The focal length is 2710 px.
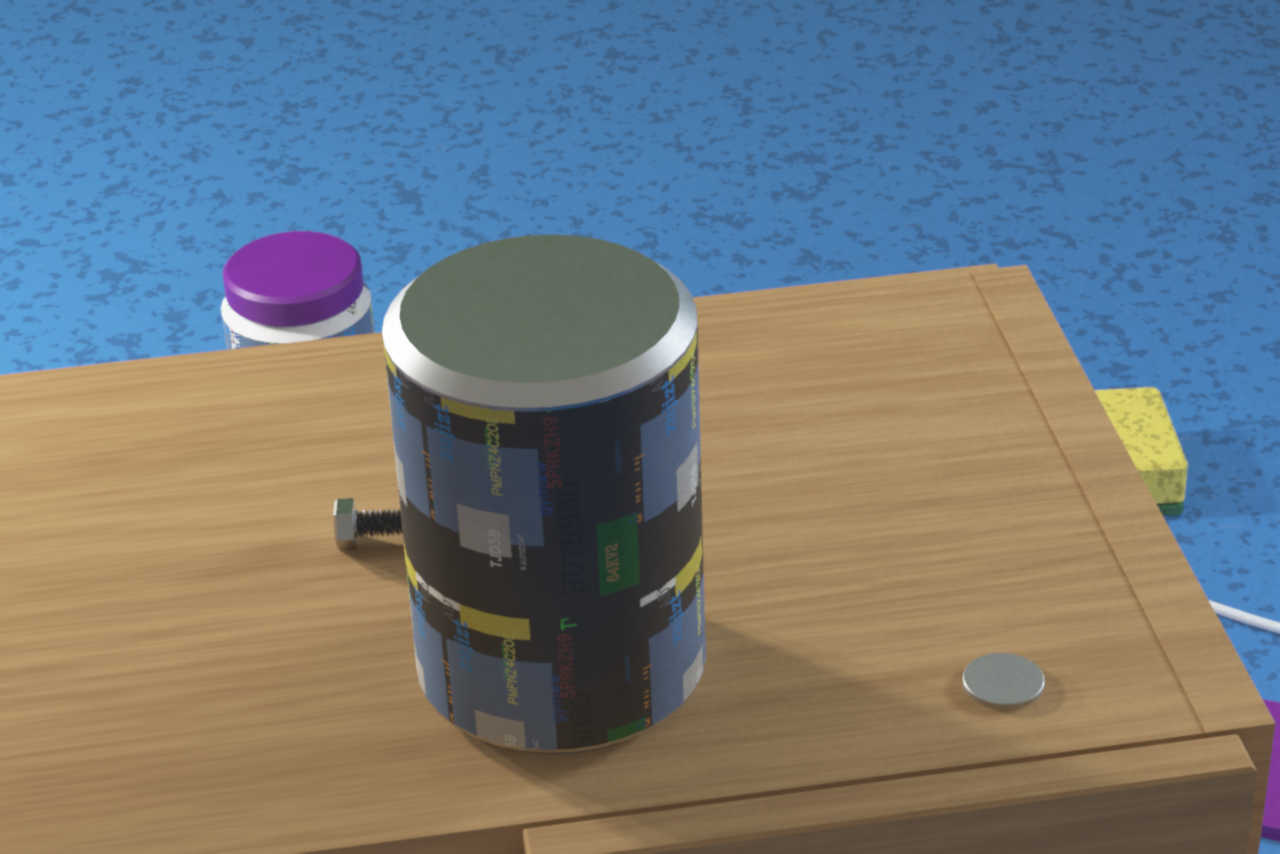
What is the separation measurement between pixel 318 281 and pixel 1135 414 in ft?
1.20

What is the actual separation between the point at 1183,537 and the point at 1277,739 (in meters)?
0.14

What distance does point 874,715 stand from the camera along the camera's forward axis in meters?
0.68

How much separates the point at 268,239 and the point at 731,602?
0.53 meters

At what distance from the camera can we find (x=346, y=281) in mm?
1166

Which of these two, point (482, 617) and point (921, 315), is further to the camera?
point (921, 315)

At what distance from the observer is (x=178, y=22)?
1.64 meters

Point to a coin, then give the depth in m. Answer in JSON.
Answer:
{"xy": [1003, 681], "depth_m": 0.685}

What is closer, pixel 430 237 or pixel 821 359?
pixel 821 359

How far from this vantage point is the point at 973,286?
847 millimetres

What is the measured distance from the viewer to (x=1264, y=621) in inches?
44.30

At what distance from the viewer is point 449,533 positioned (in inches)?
25.10

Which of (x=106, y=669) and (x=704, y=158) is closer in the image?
(x=106, y=669)

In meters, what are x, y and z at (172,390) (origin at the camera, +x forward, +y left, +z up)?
(0.813, 0.140, 0.011)

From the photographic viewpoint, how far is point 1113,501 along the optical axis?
0.75m

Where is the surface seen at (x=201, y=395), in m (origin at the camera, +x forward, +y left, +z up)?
(0.810, 0.131, 0.009)

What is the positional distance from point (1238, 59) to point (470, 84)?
17.34 inches

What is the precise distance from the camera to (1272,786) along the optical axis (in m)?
1.04
